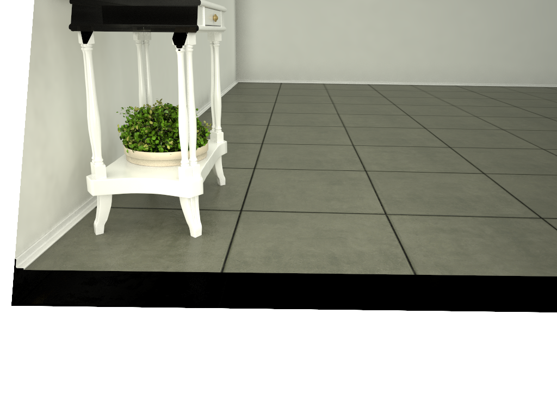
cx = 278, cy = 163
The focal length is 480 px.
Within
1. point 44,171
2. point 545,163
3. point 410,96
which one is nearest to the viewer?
point 44,171

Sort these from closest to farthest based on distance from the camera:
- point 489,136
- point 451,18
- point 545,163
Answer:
point 545,163 < point 489,136 < point 451,18

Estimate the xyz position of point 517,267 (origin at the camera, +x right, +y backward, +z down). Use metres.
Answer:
(0.75, -1.51, 0.33)

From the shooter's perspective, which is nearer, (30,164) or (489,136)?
(30,164)

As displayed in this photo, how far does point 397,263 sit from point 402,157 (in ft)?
4.54

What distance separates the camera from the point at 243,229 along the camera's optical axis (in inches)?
69.5

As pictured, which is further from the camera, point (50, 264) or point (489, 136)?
point (489, 136)

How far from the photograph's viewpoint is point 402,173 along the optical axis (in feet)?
8.17

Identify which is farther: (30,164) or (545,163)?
(545,163)

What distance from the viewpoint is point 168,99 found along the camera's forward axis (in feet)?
10.4

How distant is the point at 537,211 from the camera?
198cm

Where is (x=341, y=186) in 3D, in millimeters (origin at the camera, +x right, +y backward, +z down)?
(299, -2263, 110)

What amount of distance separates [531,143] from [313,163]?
5.22 feet

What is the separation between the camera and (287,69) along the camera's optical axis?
6.68 metres

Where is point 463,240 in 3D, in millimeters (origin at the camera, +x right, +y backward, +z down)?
(655, -1699, 271)

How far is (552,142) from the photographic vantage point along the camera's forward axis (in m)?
3.24

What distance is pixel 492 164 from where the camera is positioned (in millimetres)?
2676

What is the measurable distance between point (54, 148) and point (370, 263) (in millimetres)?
1152

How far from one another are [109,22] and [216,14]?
42cm

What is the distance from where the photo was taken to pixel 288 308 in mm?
1450

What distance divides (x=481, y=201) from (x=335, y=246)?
2.72ft

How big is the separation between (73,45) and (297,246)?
112 centimetres

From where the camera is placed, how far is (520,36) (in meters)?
6.44
